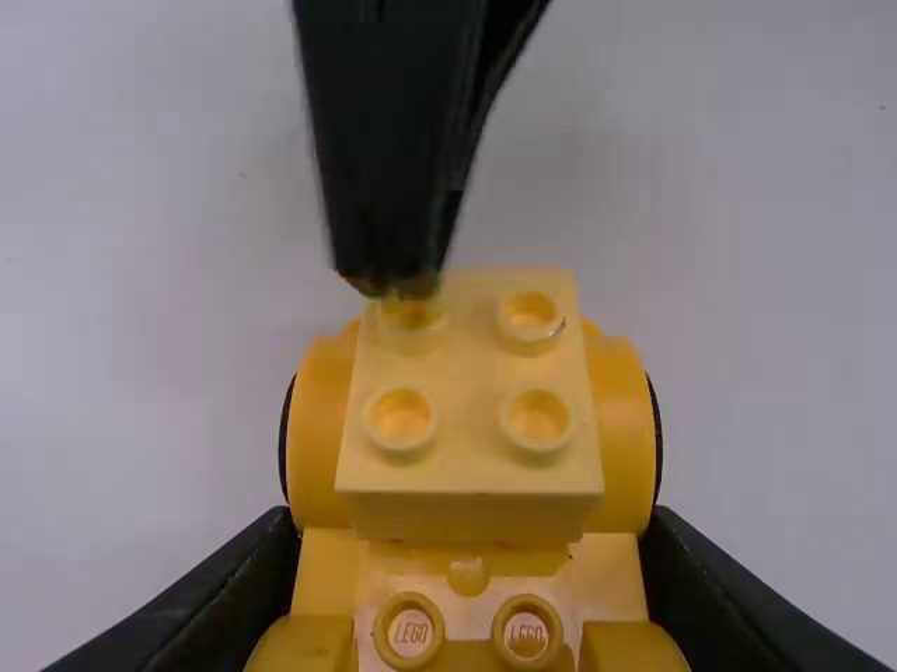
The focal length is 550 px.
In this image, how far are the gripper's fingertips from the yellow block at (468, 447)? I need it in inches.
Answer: 1.3 in
